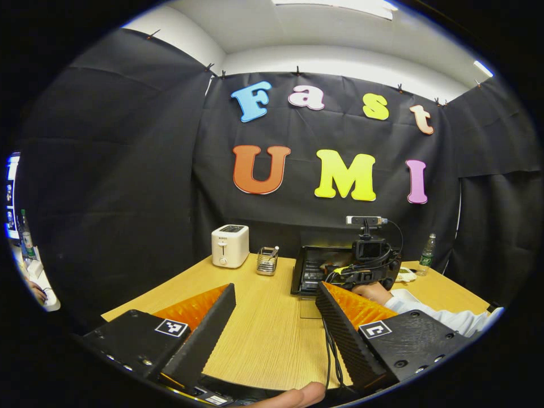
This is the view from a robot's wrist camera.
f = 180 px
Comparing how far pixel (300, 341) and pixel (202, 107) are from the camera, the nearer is pixel (300, 341).
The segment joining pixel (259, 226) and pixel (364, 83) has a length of one thousand two hundred seventy-six millimetres.
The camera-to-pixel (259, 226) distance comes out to eight hundred ninety-two millimetres.
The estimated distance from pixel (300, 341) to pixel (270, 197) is seven hundred twenty-eight millimetres.
